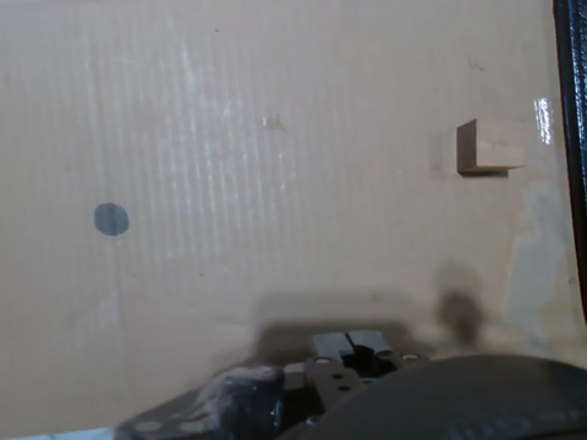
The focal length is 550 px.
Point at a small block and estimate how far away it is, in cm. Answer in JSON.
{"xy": [492, 139], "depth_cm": 33.7}
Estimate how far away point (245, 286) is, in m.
0.360
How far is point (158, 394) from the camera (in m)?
0.356
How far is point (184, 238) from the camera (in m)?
0.359
